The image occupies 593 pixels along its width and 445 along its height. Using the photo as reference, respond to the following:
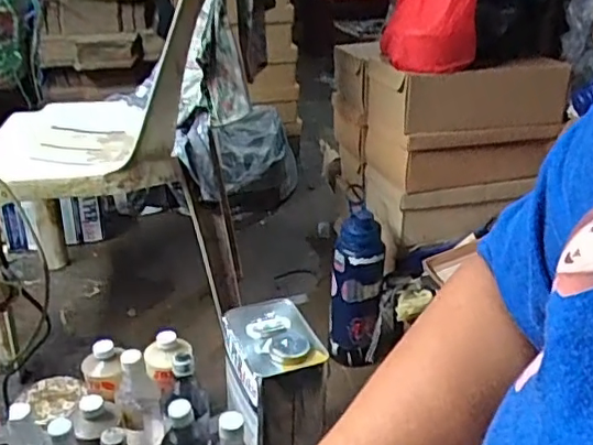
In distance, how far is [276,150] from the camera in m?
1.713

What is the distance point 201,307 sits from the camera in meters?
1.382

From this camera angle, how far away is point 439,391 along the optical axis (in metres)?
0.298

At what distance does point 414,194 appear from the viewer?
3.600ft

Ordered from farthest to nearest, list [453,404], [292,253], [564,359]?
[292,253] → [453,404] → [564,359]

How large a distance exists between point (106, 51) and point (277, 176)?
0.589 m

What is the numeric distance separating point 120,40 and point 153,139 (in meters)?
0.924

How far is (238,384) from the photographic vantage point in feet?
2.927

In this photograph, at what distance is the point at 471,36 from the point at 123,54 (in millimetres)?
1075

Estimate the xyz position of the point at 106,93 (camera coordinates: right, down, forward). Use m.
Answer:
(-0.568, -0.386, 1.889)

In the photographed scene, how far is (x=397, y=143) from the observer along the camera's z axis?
3.523 feet

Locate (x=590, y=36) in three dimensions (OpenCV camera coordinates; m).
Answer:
(0.514, -0.325, 1.109)

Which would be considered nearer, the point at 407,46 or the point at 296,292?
the point at 407,46

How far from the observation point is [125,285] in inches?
52.64

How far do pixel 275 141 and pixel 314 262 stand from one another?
39.6 cm

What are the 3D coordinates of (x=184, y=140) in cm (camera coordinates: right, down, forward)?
(-18.8, -13.7, 106.1)

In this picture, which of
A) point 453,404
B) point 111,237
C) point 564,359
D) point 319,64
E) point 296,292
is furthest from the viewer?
point 319,64

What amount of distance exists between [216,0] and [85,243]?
79.5cm

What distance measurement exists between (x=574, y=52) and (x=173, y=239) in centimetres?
101.1

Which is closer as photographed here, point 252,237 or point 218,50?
point 218,50

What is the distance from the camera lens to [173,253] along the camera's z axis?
157.4 cm

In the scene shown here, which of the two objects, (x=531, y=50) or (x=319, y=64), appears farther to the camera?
(x=319, y=64)

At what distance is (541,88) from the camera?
113.3 cm
